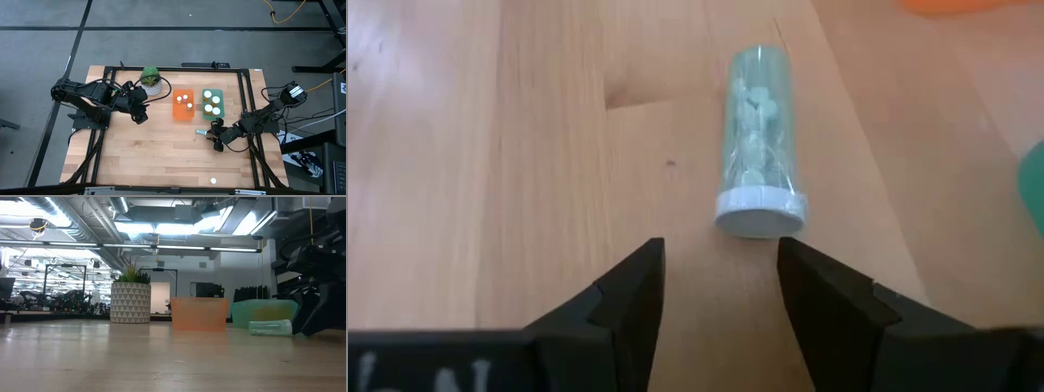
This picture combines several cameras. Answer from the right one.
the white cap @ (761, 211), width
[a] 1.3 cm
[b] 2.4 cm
b

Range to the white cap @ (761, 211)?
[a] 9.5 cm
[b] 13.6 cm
a

